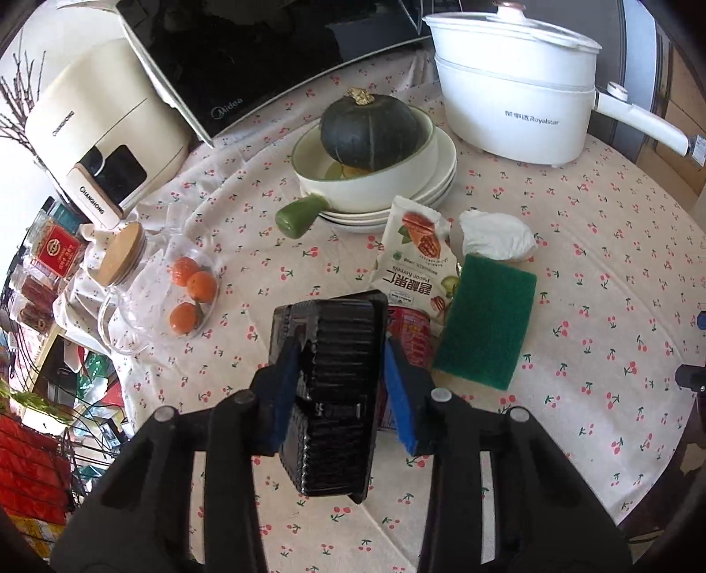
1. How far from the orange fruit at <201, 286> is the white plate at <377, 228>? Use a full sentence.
The distance from the white plate at <377, 228> to the orange fruit at <201, 286> is 8.3 in.
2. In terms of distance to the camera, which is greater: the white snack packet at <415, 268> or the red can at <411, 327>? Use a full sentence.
As for the white snack packet at <415, 268> and the red can at <411, 327>, the farther away is the white snack packet.
